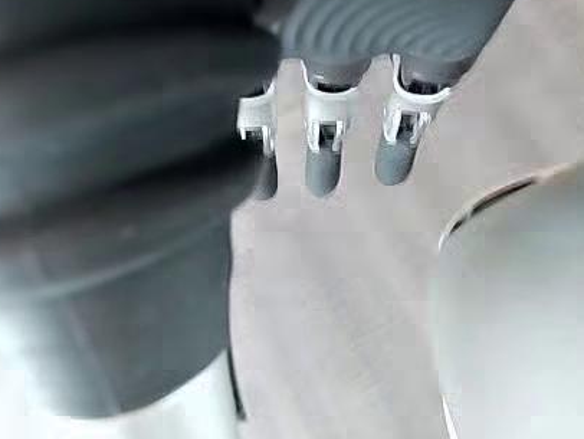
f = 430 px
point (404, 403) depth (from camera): 60.7 cm
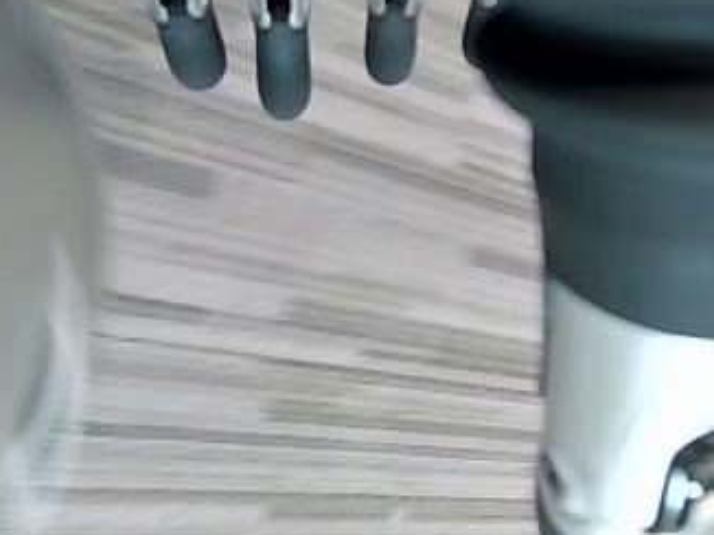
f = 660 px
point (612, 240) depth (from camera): 14.5 cm
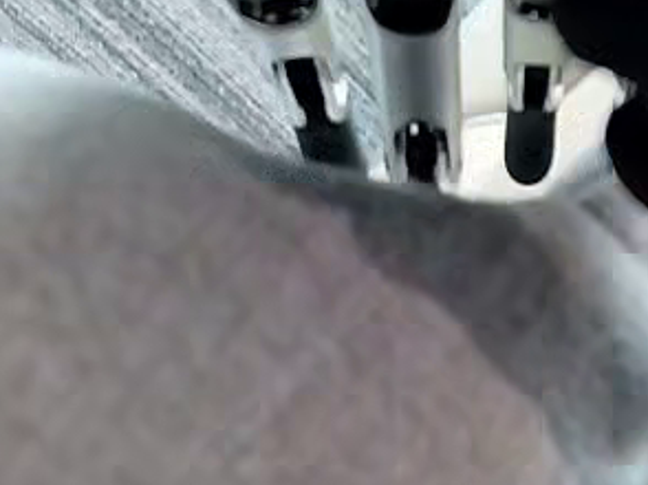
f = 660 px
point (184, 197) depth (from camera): 8.4 cm
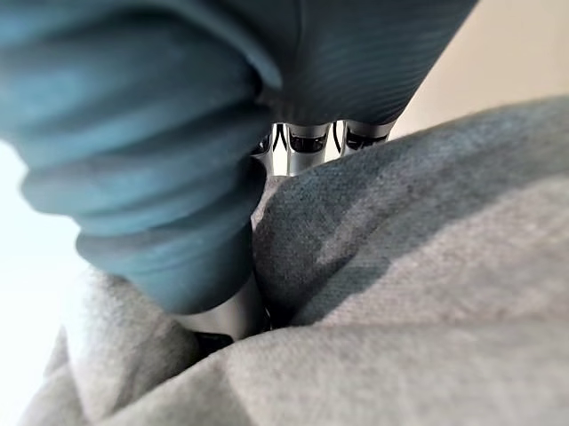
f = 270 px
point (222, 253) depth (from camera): 6.3 cm
